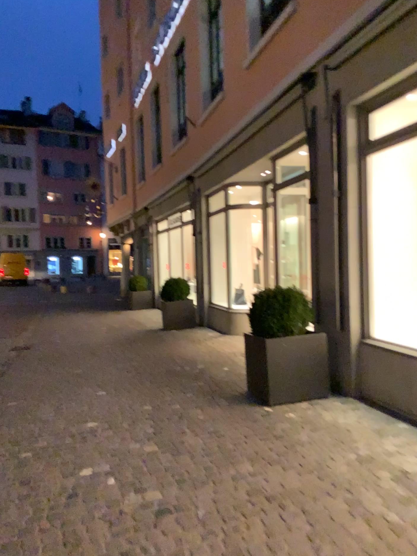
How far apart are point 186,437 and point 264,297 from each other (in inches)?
60.5

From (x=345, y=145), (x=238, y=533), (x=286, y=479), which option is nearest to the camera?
(x=238, y=533)

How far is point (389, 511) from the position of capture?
2.33 m

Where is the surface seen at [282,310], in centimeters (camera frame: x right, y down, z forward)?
(68, 30, 428)

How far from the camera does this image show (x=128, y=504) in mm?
2568

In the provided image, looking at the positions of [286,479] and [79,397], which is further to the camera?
[79,397]

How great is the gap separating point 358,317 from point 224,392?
57.9 inches

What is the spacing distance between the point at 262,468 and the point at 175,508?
0.64m

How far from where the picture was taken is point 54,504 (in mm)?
2636

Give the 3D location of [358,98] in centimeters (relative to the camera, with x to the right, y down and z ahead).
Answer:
(128, -153, 396)

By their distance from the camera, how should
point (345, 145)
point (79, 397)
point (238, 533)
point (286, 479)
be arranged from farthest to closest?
point (79, 397)
point (345, 145)
point (286, 479)
point (238, 533)

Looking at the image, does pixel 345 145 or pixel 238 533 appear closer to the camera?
pixel 238 533

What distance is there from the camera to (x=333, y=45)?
4.05 meters

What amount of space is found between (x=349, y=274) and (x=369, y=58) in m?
1.83

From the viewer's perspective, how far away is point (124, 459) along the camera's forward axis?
316 centimetres

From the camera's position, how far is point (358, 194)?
13.7 ft

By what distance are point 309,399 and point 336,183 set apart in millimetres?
2024

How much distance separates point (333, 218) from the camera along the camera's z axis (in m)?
4.44

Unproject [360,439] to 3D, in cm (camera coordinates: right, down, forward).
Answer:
(105, 111, 324)

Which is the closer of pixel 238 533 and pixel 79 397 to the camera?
pixel 238 533

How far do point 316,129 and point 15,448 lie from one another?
3.91 metres

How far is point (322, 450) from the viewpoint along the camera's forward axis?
3.08 meters

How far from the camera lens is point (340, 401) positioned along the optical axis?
4113 millimetres
